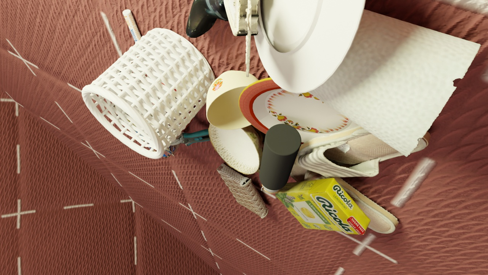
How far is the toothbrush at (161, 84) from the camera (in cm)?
84.4
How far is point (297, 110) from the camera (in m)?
0.57
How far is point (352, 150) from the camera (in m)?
0.56
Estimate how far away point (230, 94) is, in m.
0.60
